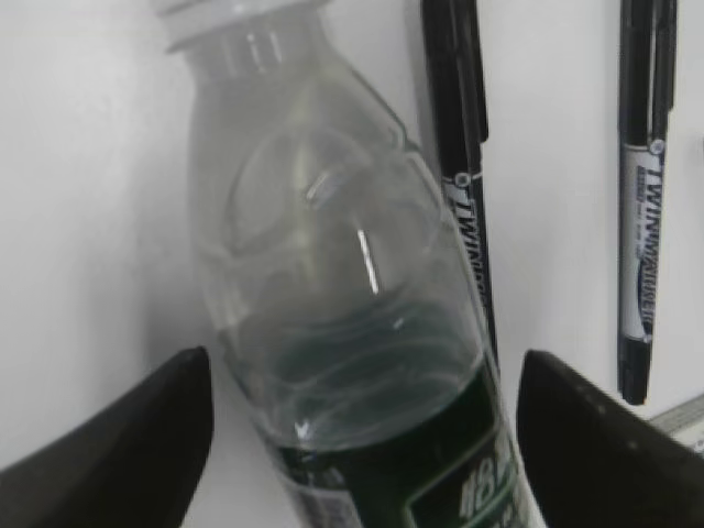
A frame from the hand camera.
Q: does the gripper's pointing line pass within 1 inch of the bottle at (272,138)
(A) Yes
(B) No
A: B
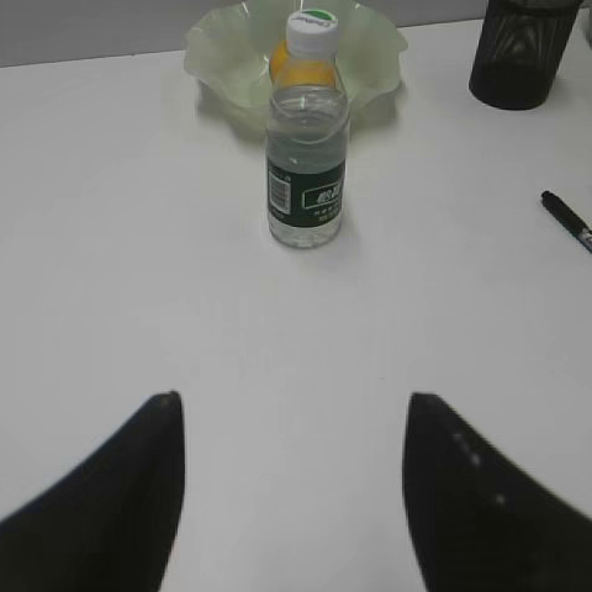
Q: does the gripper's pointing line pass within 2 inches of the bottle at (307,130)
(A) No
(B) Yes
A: B
